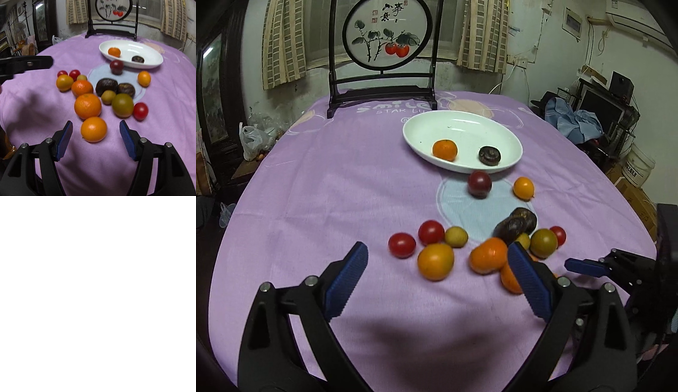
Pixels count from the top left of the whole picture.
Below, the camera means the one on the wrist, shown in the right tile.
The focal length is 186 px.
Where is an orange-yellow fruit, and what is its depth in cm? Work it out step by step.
Pixel: (435, 261)
Endpoints: (417, 262), (454, 262)
Span in the image = 454 − 417 = 37 px
True span ≈ 3.7 cm
Distance from the camera = focal length × true span ÷ span in the image = 186 × 3.7 ÷ 37 = 18.6 cm
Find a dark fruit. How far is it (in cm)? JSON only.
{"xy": [489, 155], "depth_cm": 33.2}
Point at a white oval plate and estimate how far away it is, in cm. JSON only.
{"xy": [509, 137], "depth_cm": 40.1}
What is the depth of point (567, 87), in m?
1.167
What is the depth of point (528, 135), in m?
0.475
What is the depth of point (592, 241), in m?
0.221
